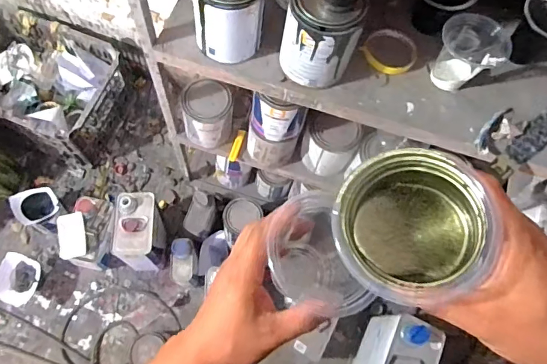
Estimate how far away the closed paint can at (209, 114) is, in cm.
93.9
